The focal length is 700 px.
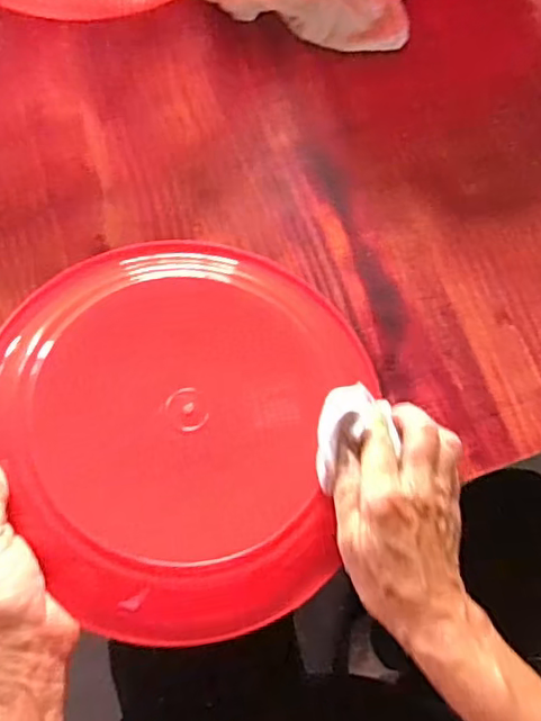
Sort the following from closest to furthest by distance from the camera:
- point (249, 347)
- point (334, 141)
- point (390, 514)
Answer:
1. point (390, 514)
2. point (249, 347)
3. point (334, 141)

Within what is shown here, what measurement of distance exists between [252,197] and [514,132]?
0.729ft

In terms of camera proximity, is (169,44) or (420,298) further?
(169,44)

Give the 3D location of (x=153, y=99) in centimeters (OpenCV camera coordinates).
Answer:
(-9.5, -21.5, 56.6)

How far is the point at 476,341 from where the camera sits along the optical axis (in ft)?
1.642

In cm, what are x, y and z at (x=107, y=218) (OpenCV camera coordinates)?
(-12.2, -10.9, 52.8)

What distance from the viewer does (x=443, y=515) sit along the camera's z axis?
40.9 cm

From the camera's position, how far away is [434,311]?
508 mm

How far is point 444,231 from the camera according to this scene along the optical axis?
52.9 cm

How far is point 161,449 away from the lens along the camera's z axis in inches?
16.75

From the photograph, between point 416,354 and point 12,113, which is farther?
point 12,113

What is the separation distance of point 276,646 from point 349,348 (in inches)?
9.62

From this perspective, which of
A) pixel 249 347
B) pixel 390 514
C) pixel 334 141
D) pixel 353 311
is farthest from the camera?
pixel 334 141

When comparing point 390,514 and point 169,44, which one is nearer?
point 390,514

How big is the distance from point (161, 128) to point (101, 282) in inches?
6.34

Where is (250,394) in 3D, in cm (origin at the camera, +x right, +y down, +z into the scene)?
(-1.2, 2.0, 44.7)

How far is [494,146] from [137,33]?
1.030ft

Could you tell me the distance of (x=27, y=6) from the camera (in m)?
0.564

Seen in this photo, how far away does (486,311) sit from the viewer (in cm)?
50.8

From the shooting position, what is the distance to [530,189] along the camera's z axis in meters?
0.539

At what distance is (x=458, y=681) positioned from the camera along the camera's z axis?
36.8cm

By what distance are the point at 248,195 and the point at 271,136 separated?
0.193 ft

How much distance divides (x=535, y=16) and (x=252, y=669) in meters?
0.594
